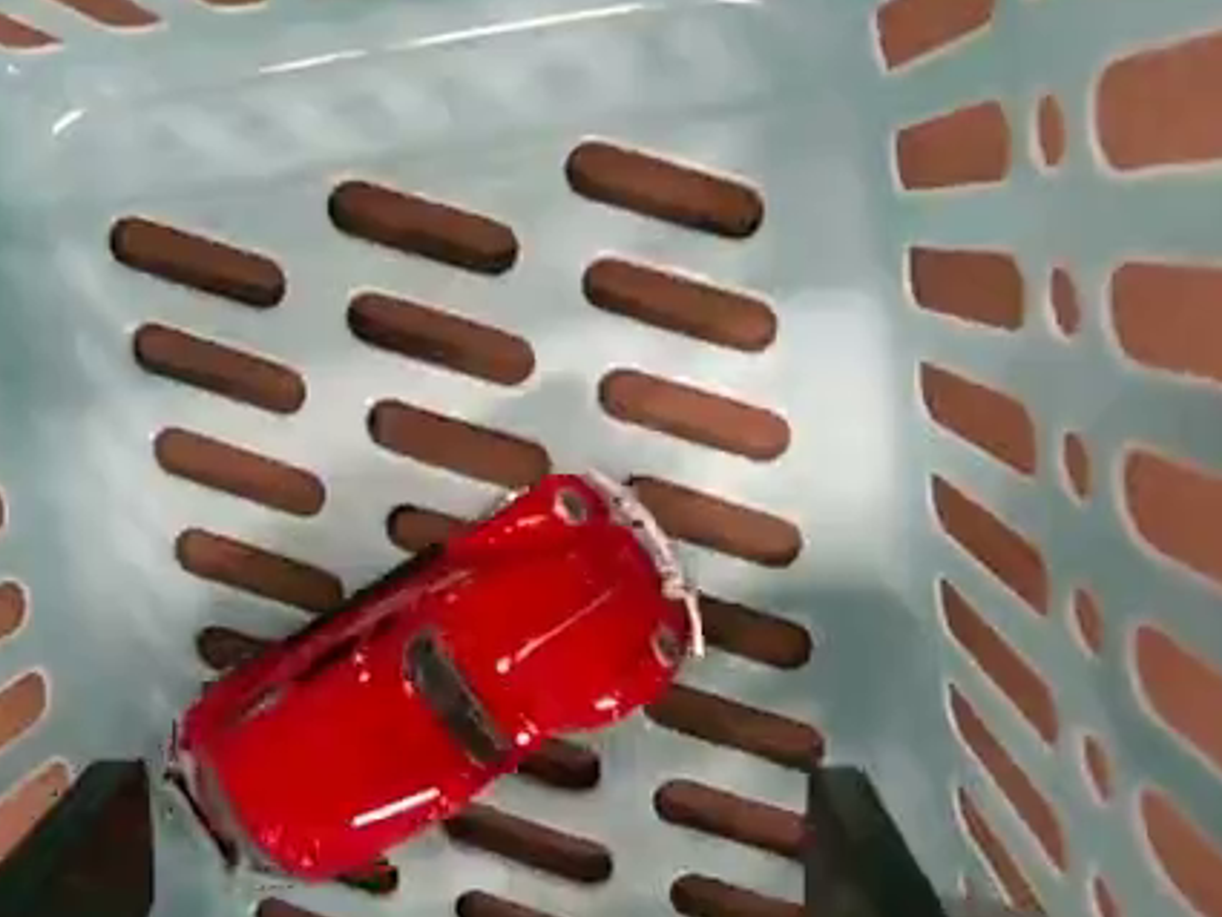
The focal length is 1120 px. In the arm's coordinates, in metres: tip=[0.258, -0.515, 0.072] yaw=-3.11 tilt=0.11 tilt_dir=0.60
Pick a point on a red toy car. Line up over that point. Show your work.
Red toy car: pixel (550, 619)
Going straight down, the gripper lands at: (528, 653)
Error right in the picture ≈ 0.003 m
Error up in the picture ≈ 0.006 m
Picture right, in the arm's axes = (cos(yaw), sin(yaw)) = (cos(-3.11), sin(-3.11)) = (-1.000, -0.032)
Picture up, in the arm's axes = (-sin(yaw), cos(yaw)) = (0.032, -1.000)
Move = error right * picture right + error up * picture up = 0.003 * (-1.000, -0.032) + 0.006 * (0.032, -1.000) = (-0.003, -0.006) m
Target = tip + move = (0.258, -0.515) + (-0.003, -0.006) = (0.255, -0.521) m
Length of the move = sqrt((-0.003)^2 + (-0.006)^2) = 0.007 m
Lined up already (within 0.02 m)? 0.007 < 0.02, so yes
